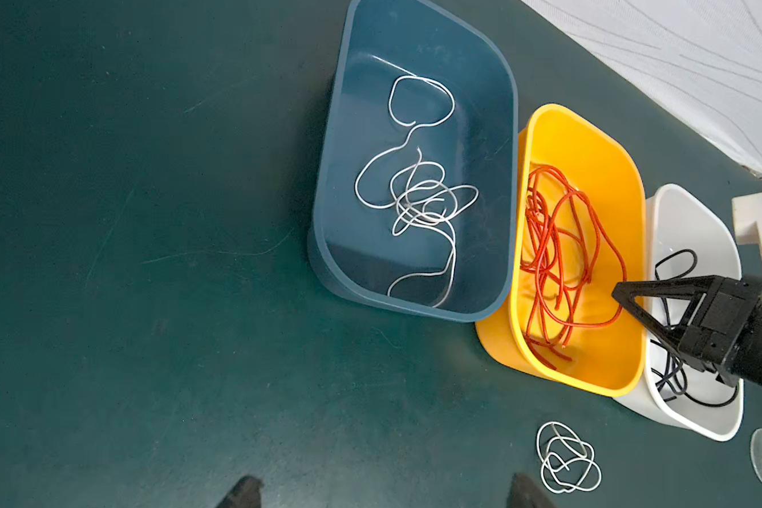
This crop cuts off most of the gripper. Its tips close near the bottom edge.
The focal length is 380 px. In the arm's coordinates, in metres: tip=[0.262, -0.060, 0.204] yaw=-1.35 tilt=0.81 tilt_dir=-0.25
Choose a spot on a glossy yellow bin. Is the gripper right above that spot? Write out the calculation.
Glossy yellow bin: pixel (561, 142)
Spot straight below the gripper: (264, 425)
Gap right in the picture: about 0.275 m
Gap up in the picture: about 0.252 m
Picture right, in the arm's axes = (cos(yaw), sin(yaw)) = (cos(-1.35), sin(-1.35)) = (0.219, -0.976)
Picture up, in the arm's axes = (-sin(yaw), cos(yaw)) = (0.976, 0.219)
Move = gap right * picture right + gap up * picture up = 0.275 * (0.219, -0.976) + 0.252 * (0.976, 0.219) = (0.306, -0.213) m
Goal = tip + move = (0.262, -0.060) + (0.306, -0.213) = (0.568, -0.273) m
Length of the move = sqrt(0.306^2 + (-0.213)^2) = 0.373 m
Lined up (within 0.02 m)? 0.373 >= 0.02, so no
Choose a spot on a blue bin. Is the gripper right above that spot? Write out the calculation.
Blue bin: pixel (397, 30)
Spot straight below the gripper: (264, 425)
Gap right in the picture: about 0.086 m
Gap up in the picture: about 0.304 m
Picture right, in the arm's axes = (cos(yaw), sin(yaw)) = (cos(-1.35), sin(-1.35)) = (0.219, -0.976)
Picture up, in the arm's axes = (-sin(yaw), cos(yaw)) = (0.976, 0.219)
Move = gap right * picture right + gap up * picture up = 0.086 * (0.219, -0.976) + 0.304 * (0.976, 0.219) = (0.316, -0.017) m
Goal = tip + move = (0.262, -0.060) + (0.316, -0.017) = (0.578, -0.077) m
Length of the move = sqrt(0.316^2 + (-0.017)^2) = 0.316 m
Lined up (within 0.02 m)? 0.316 >= 0.02, so no
